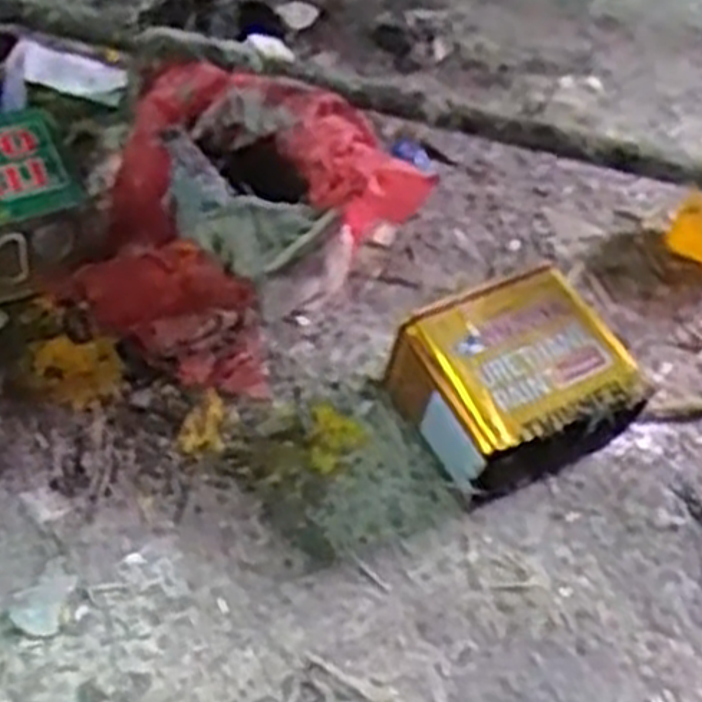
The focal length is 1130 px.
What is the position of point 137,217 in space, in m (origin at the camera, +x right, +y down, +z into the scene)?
(-0.202, -0.126, 1.062)

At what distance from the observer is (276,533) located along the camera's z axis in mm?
925

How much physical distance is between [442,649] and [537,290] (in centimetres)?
32.0

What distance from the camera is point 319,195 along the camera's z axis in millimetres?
968

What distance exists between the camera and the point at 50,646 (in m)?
0.84

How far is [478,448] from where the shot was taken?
90.0 cm

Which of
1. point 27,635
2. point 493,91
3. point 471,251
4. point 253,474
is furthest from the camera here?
point 493,91

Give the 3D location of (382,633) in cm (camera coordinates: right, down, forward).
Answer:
(2.5, 22.2, 88.7)

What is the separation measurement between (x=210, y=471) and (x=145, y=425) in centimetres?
7.2

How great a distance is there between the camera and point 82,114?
3.906ft

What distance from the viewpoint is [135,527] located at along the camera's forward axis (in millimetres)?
909

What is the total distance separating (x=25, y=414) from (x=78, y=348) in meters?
0.08

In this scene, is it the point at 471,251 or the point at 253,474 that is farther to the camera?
the point at 471,251

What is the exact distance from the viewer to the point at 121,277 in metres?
1.02

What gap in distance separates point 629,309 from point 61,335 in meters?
0.56

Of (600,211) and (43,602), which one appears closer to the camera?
(43,602)

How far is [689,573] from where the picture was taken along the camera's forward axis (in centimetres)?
96.3

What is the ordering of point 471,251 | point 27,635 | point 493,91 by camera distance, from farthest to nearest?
point 493,91 → point 471,251 → point 27,635

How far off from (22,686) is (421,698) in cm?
29.8

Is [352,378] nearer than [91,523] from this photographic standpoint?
No

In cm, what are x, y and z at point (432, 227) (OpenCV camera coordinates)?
(8.2, -12.5, 116.2)

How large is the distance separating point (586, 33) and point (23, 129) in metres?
0.76

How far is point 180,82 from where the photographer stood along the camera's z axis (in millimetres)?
1037
